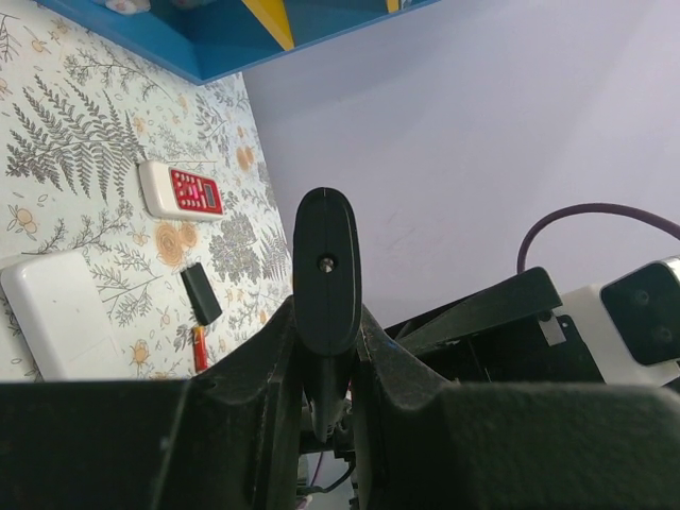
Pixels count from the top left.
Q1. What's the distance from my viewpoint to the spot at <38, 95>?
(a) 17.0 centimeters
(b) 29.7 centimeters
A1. b

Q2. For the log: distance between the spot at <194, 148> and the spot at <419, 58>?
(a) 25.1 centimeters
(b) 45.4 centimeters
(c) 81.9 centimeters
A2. b

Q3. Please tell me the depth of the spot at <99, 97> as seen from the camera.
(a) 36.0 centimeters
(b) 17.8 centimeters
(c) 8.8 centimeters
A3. a

